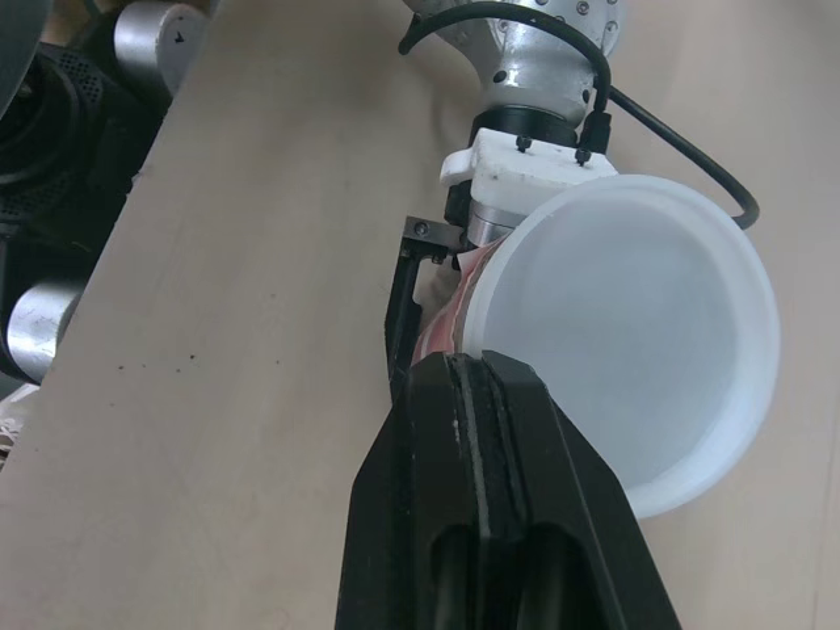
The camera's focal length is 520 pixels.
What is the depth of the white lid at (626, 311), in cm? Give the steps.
Actual span ~ 6.8 cm
Opposite edges: (527, 216), (754, 436)
Apparent span = sqrt((754 - 527)**2 + (436 - 216)**2) = 316 px
Depth = focal length * actual span / apparent span = 520 * 6.8 / 316 = 11.2 cm
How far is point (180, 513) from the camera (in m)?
0.231
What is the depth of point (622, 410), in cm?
11.7
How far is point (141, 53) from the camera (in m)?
0.420
